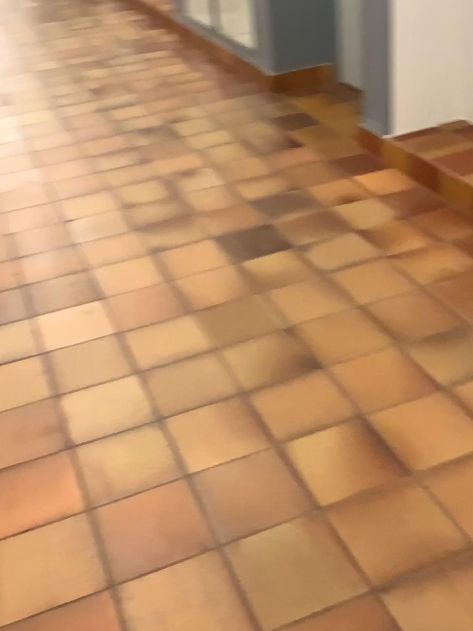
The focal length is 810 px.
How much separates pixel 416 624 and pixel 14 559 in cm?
90

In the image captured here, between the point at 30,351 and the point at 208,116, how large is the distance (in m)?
2.35

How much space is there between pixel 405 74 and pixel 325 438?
203 centimetres

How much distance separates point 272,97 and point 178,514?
3.30 meters

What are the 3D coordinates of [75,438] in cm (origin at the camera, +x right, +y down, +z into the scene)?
(-43, 33, 220)

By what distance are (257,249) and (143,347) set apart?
720mm

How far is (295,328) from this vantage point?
2.56m

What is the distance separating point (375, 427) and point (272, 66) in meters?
3.23

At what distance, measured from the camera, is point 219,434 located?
7.07 feet

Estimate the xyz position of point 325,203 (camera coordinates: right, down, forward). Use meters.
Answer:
(0.37, -0.47, 3.36)

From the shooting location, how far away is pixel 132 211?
351cm

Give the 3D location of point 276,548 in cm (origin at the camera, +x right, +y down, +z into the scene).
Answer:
(9, 52, 179)

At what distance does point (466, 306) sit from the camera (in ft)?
8.39

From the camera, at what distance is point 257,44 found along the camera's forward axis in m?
4.74

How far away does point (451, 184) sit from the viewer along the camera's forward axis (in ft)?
10.7

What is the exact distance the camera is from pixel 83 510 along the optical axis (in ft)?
6.45

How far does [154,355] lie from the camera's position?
2.52 m

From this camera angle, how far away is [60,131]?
15.1ft
